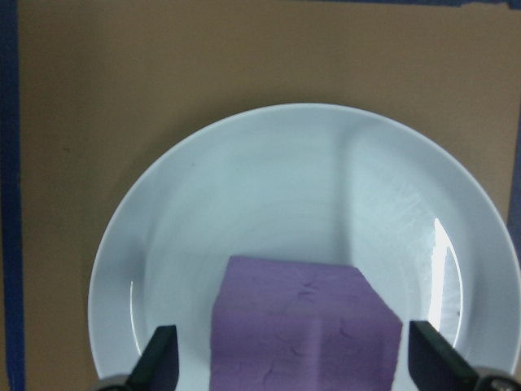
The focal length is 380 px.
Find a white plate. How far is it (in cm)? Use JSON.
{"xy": [269, 187], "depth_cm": 17.4}
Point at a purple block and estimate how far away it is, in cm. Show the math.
Pixel: (304, 325)
Endpoints: (212, 323), (402, 329)
Span in pixels = sqrt((402 - 212)^2 + (329 - 323)^2) = 190 px
True span ≈ 6.2 cm
Depth = focal length * true span / span in pixels = 380 * 6.2 / 190 = 12.4 cm
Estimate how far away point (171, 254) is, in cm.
17.7
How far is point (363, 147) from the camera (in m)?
0.167
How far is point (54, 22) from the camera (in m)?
0.173
